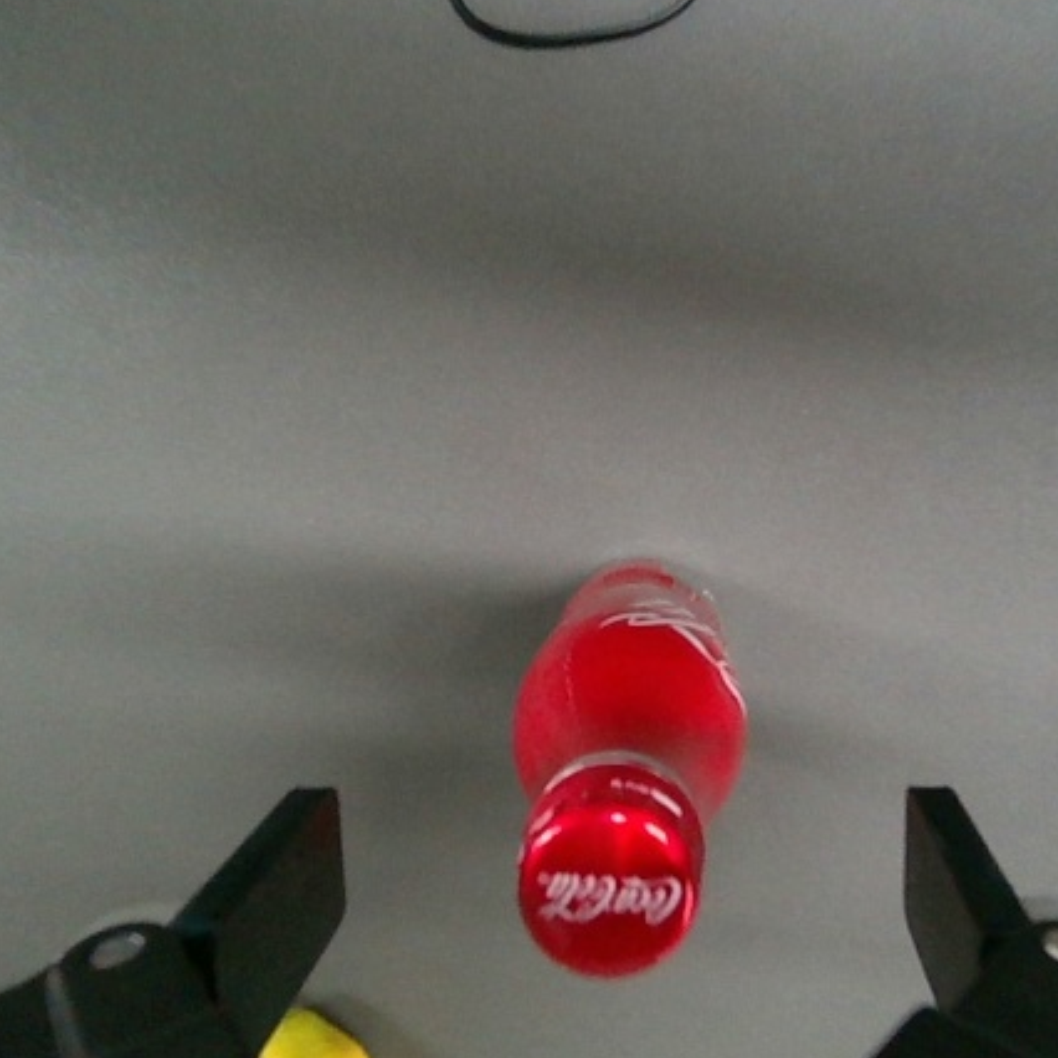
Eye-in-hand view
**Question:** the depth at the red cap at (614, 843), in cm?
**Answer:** I'd say 12.5 cm.

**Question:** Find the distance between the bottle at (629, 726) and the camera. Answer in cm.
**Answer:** I'd say 15.8 cm.

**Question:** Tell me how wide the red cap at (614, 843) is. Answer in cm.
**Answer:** It measures about 2.4 cm.

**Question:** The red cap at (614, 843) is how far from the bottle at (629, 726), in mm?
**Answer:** About 34 mm, straight-line.

